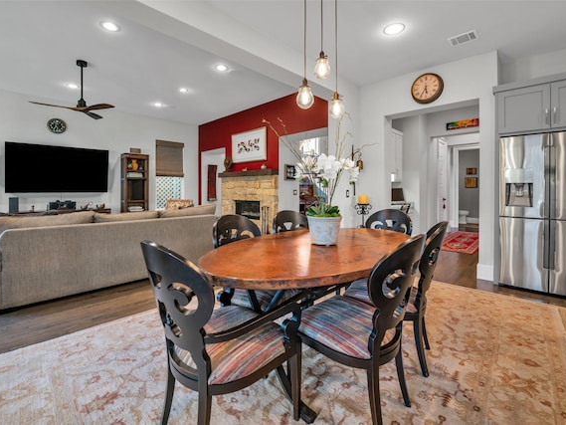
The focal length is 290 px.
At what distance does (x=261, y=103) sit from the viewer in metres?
5.73

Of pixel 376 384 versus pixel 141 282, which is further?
pixel 141 282

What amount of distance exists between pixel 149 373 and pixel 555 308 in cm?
331

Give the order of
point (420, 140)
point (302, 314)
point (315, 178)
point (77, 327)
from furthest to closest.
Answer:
point (420, 140)
point (77, 327)
point (315, 178)
point (302, 314)

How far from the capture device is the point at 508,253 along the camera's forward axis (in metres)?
3.13

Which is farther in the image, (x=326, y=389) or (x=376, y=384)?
(x=326, y=389)

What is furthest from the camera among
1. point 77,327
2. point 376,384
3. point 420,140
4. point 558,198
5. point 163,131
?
point 163,131

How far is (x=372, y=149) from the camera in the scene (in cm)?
426

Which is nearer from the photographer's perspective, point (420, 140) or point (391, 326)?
point (391, 326)

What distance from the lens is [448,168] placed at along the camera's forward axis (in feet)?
24.8

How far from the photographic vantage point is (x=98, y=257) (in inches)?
118

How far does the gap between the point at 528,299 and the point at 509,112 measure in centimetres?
196

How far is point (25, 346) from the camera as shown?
2001 millimetres

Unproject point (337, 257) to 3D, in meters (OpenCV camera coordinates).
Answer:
(0.27, 0.22, 1.43)

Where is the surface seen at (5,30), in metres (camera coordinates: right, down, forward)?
(-2.99, -1.96, 3.21)

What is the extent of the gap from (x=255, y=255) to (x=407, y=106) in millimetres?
3492

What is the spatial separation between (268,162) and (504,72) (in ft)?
12.8

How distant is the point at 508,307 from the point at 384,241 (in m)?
1.67

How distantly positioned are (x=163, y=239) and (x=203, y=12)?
2357 millimetres

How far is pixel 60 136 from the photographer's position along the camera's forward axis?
582 centimetres

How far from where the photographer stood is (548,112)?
2865 millimetres

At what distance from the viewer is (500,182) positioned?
3.13 metres

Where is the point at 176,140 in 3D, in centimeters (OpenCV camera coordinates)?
(-269, -181, 740)
